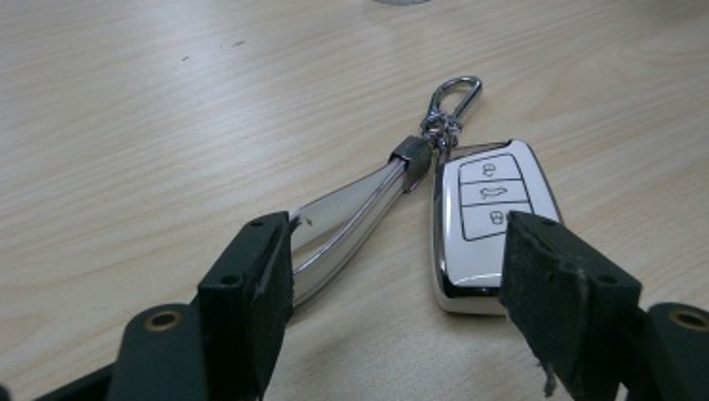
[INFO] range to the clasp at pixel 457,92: 20.3 cm
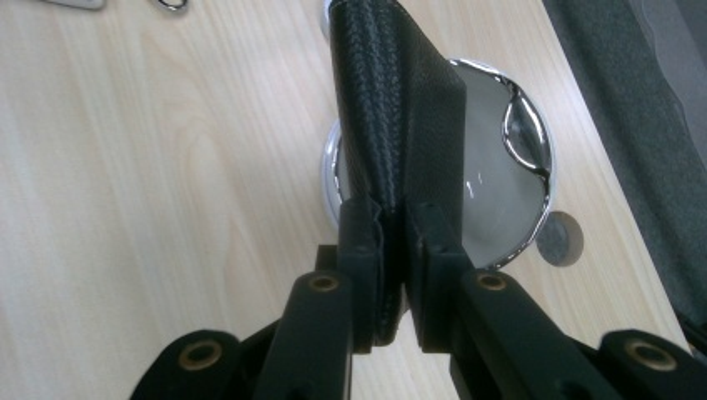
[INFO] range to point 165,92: 27.3 cm
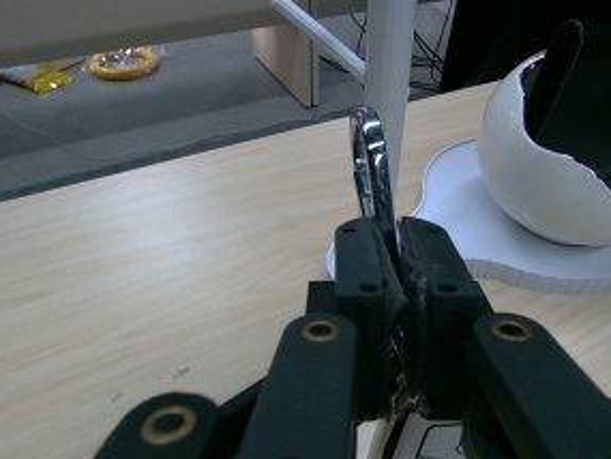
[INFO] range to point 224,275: 31.3 cm
